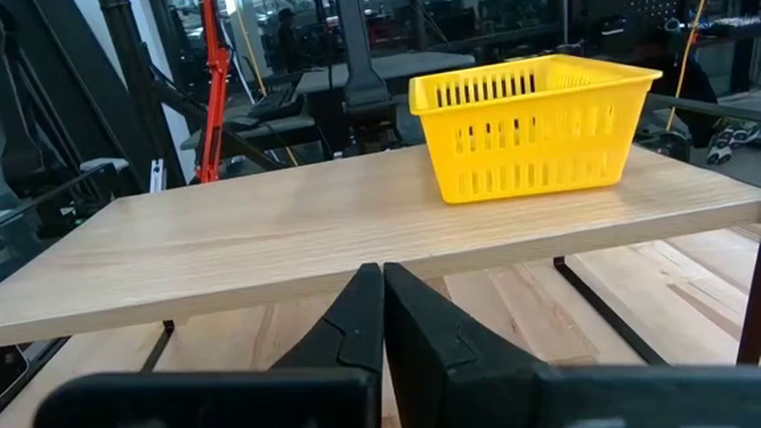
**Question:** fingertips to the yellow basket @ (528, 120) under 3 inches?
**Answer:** No.

